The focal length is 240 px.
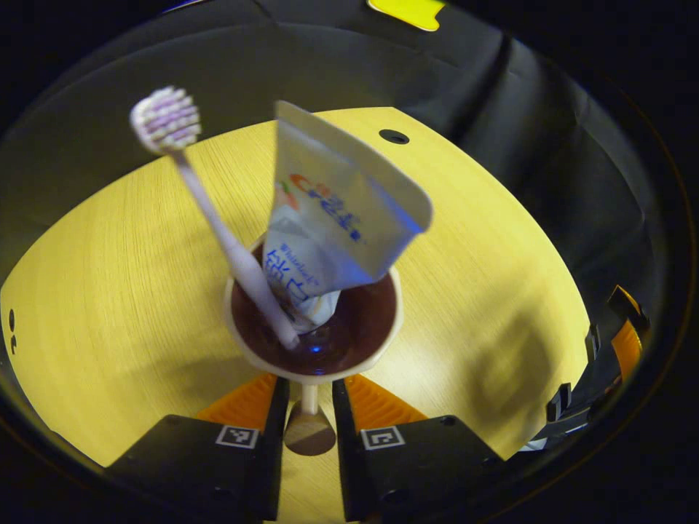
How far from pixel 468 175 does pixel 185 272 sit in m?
0.402

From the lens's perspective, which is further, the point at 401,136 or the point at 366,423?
the point at 401,136

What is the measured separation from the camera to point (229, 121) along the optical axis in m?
0.254

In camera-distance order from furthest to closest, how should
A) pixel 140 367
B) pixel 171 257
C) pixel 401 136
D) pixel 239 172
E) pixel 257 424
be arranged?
pixel 401 136 > pixel 239 172 > pixel 171 257 > pixel 140 367 > pixel 257 424

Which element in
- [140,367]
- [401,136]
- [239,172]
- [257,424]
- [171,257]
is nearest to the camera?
[257,424]

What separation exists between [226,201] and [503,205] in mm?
382

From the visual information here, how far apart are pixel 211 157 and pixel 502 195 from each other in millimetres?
443

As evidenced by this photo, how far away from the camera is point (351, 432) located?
2.54 inches

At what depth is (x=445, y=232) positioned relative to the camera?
0.783 ft

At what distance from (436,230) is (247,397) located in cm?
23.5

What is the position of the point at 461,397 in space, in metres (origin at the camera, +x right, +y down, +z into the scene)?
(0.110, 0.137, 0.161)

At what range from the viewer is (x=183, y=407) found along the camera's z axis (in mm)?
117

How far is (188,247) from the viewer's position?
0.177m

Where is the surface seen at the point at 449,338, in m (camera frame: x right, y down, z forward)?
(0.091, 0.075, 0.184)

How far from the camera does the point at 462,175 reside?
1.008 ft

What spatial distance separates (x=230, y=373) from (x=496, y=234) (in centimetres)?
33.7

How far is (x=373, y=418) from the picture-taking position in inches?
2.95

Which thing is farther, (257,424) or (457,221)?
(457,221)

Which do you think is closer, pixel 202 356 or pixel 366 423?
pixel 366 423

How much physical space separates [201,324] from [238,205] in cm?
13.3

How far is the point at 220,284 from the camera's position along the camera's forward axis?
17.1 cm

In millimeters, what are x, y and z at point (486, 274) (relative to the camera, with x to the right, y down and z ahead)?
(152, 14, 226)

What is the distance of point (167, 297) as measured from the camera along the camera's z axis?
0.153 metres
